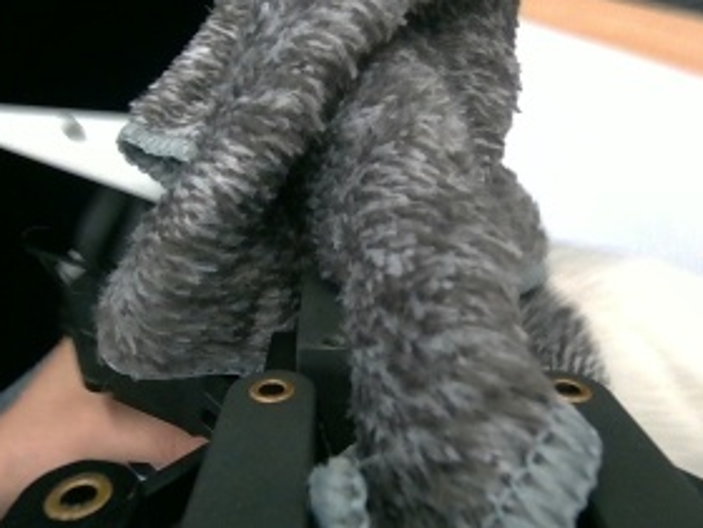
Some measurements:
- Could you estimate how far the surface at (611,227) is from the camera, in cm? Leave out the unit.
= 32.0
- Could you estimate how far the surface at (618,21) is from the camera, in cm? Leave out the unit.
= 44.0
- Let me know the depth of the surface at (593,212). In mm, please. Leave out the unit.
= 331
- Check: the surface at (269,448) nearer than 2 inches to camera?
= No
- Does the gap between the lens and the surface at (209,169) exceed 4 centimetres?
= Yes
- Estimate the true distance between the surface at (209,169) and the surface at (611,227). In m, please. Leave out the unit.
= 0.290
